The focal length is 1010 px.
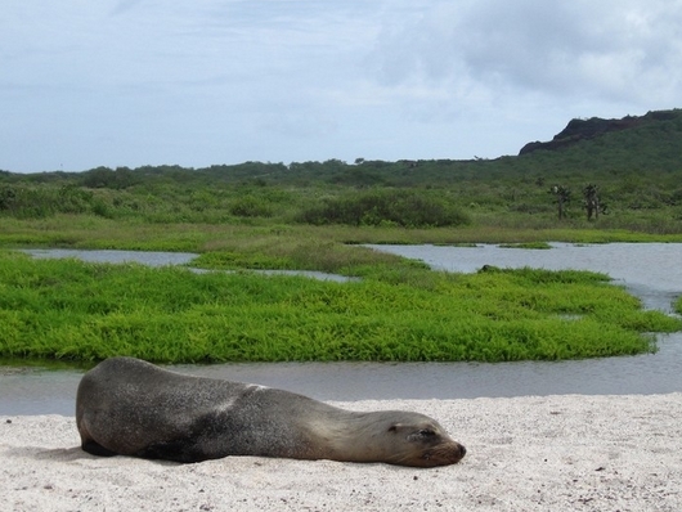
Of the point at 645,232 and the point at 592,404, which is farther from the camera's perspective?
the point at 645,232

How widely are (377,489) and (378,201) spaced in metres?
35.6

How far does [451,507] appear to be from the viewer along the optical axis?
5.32 metres

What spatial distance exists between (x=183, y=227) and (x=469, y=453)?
30.4m

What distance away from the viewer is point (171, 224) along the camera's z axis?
38.6m

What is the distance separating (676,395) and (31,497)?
6.75 meters

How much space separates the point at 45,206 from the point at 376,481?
121 feet

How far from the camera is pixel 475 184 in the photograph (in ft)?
246

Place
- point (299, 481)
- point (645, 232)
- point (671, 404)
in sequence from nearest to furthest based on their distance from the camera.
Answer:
point (299, 481), point (671, 404), point (645, 232)

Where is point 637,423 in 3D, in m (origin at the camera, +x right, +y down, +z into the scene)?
(2.32, 1.31, 7.88)

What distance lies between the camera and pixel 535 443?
23.6ft

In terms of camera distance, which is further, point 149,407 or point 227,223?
point 227,223

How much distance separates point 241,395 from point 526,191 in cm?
5889

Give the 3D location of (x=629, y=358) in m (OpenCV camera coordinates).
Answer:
(3.65, 1.29, 12.75)

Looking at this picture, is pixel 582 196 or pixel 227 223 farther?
pixel 582 196

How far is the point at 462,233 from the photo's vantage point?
36.3 m

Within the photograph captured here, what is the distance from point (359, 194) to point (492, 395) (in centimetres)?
3209

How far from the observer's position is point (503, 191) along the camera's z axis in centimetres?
6517

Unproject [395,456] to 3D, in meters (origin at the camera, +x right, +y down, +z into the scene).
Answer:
(0.35, 1.28, 6.45)

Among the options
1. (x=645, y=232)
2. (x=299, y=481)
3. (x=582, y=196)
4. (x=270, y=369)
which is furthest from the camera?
(x=582, y=196)

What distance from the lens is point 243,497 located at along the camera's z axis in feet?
17.9

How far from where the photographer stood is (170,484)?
18.7 feet

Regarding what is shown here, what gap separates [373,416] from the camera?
6.75 metres
